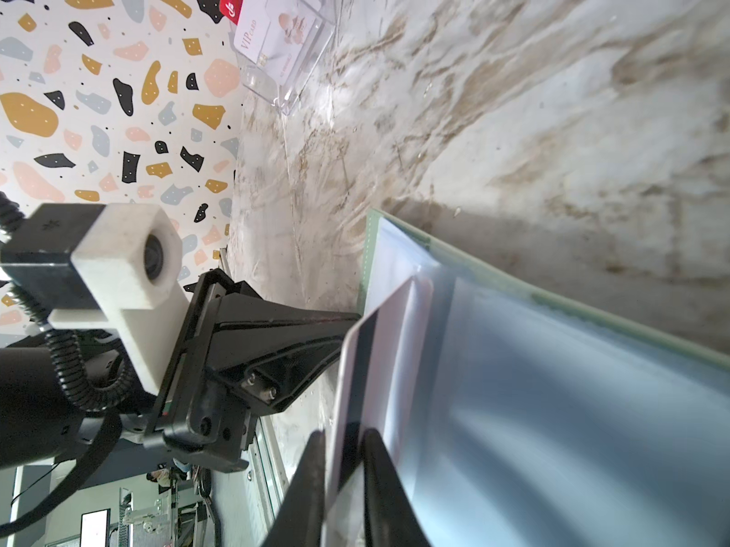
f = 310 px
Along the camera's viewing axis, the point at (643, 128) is 8.1 centimeters out.
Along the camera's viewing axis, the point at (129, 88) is 47.9 centimeters out.
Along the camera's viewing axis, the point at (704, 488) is 6.9 centimeters out.
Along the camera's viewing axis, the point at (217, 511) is 58.3 centimeters out.
